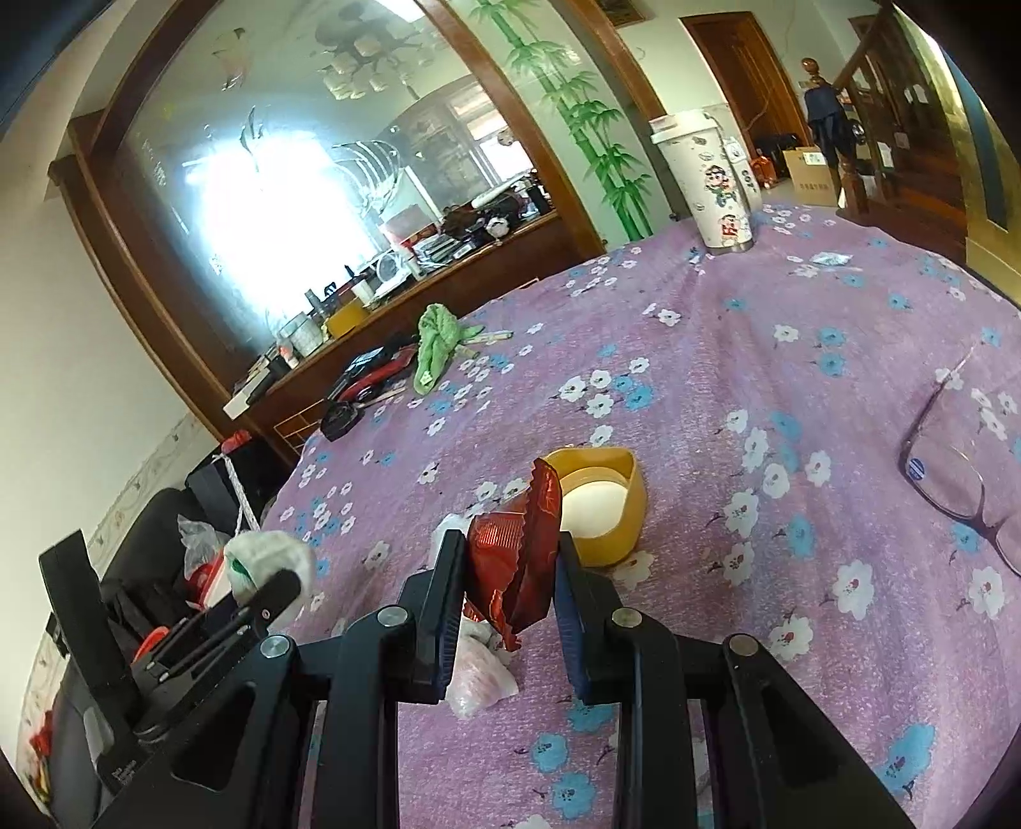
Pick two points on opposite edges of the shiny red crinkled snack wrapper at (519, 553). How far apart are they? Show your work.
True span ≈ 2.4 cm
Edges: (467, 548), (555, 558)
Span in pixels = √((555 − 467)² + (558 − 548)²) = 89 px
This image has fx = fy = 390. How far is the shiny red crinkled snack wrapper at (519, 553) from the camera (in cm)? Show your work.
Depth = focal length × true span / span in pixels = 390 × 2.4 / 89 = 10.5 cm
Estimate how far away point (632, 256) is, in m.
0.532
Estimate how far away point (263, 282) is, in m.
1.024
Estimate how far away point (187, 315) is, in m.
1.005
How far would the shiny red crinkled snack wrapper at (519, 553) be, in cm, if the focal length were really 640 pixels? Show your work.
Depth = focal length × true span / span in pixels = 640 × 2.4 / 89 = 17.3 cm
